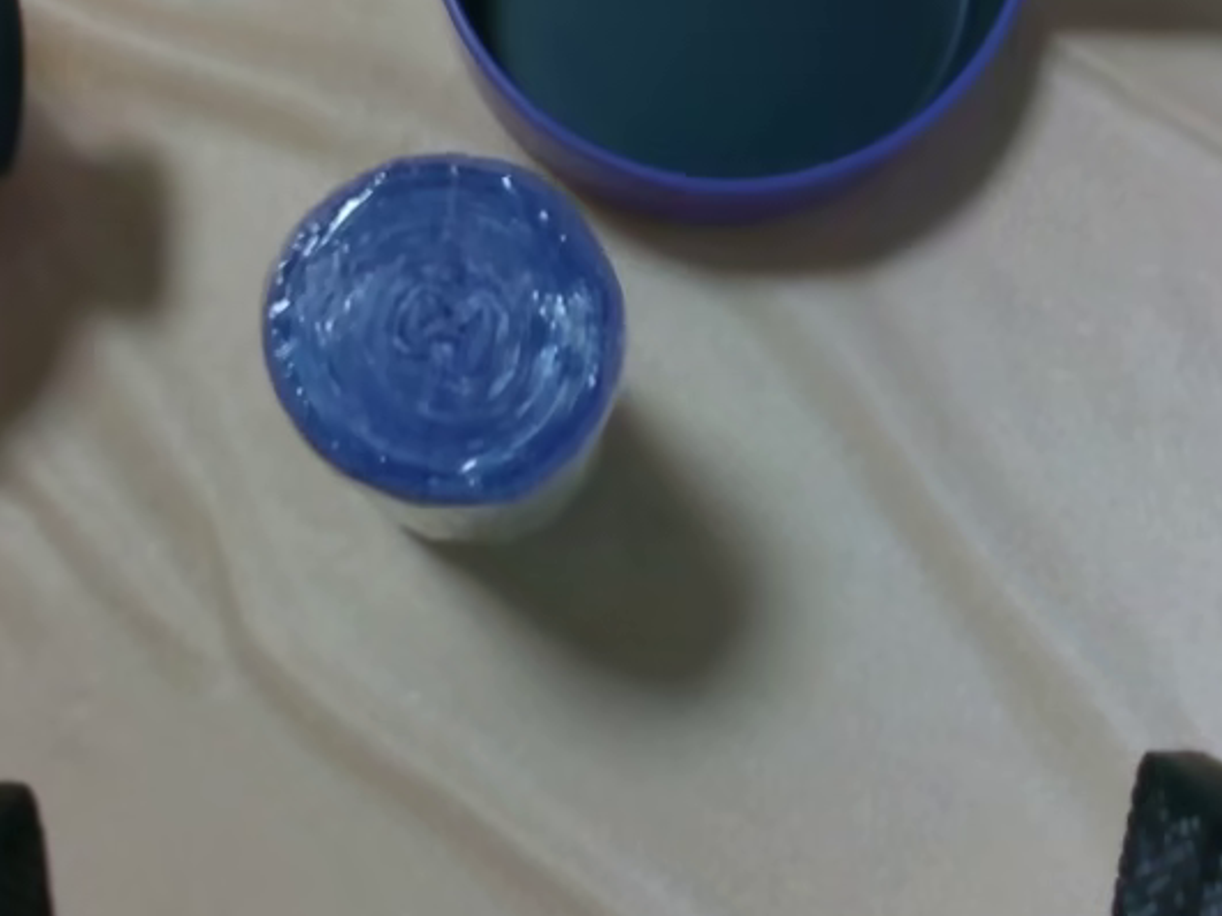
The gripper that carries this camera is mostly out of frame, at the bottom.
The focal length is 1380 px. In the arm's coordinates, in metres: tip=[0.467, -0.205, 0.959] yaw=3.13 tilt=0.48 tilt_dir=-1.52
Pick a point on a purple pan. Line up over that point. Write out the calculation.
Purple pan: pixel (693, 88)
Spot straight below the gripper: (581, 717)
Offset right in the image: about 0.030 m
Offset up in the image: about 0.158 m
Image right, in the arm's axes = (cos(yaw), sin(yaw)) = (cos(3.13), sin(3.13)) = (-1.000, 0.012)
Image up, in the arm's axes = (-sin(yaw), cos(yaw)) = (-0.012, -1.000)
Move = offset right * image right + offset up * image up = 0.030 * (-1.000, 0.012) + 0.158 * (-0.012, -1.000) = (-0.032, -0.158) m
New position = tip + move = (0.467, -0.205) + (-0.032, -0.158) = (0.435, -0.363) m
Distance to move = sqrt((-0.032)^2 + (-0.158)^2) = 0.161 m
Lined up before moving (within 0.02 m)? 0.161 >= 0.02, so no
